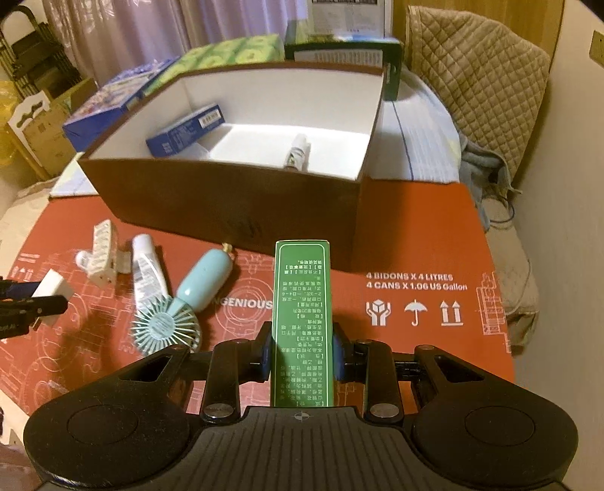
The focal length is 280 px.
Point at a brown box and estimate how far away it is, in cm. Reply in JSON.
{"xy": [227, 196], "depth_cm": 22.7}
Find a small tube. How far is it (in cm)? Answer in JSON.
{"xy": [298, 153], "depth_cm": 34.3}
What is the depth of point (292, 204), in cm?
21.1
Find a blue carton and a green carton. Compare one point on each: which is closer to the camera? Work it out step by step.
Blue carton: pixel (185, 132), depth ~ 35.4 cm
Green carton: pixel (302, 321), depth ~ 12.2 cm
Compare the depths: 12.2 < 35.4
Closer to the camera: green carton
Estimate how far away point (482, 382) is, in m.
0.061
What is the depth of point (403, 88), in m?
0.462
